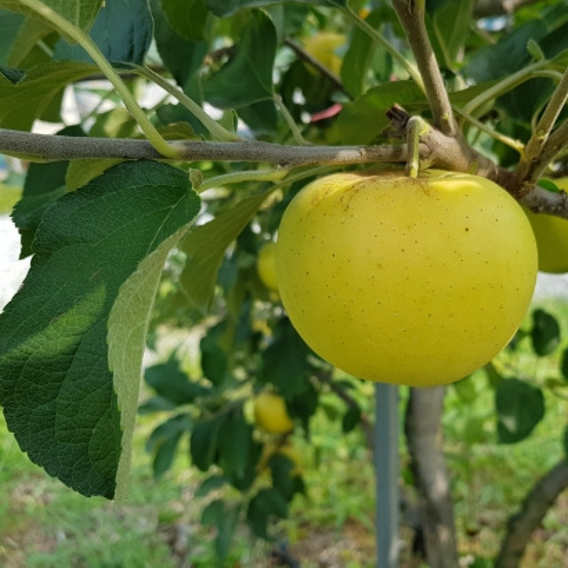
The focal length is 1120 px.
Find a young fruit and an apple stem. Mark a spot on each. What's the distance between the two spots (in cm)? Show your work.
Young fruit: pixel (405, 272), depth ≈ 33.8 cm
Apple stem: pixel (413, 144), depth ≈ 35.3 cm
Offset across the image ≈ 4.0 cm
Depth offset = 35.3 - 33.8 = 1.5 cm
Total distance = √(offset across the image² + depth offset²) = √(4.0² + 1.5²) = 4.3 cm
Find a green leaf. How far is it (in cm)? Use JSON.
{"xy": [87, 322], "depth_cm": 31.9}
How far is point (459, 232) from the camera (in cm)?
33.9
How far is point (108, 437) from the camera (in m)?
0.313
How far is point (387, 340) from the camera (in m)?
0.349
